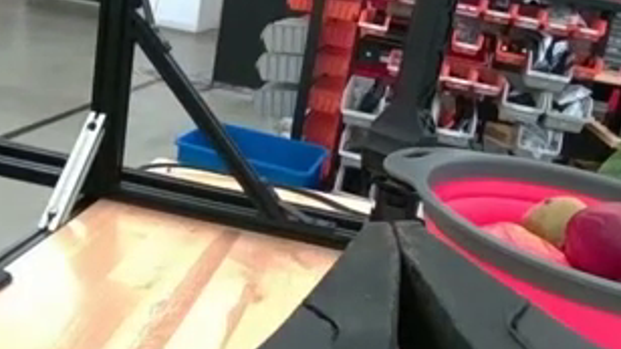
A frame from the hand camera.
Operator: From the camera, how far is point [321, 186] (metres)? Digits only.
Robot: 2.75
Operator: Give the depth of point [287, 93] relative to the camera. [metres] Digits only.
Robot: 3.15
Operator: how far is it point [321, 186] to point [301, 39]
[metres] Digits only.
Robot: 0.74
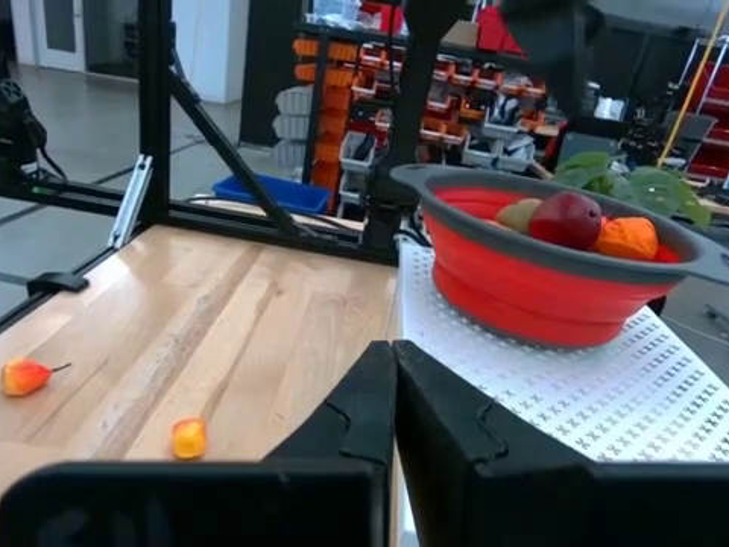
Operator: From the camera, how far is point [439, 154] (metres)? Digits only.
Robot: 2.45
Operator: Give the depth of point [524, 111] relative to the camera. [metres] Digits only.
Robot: 2.40
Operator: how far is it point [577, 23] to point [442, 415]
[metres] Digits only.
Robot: 0.34
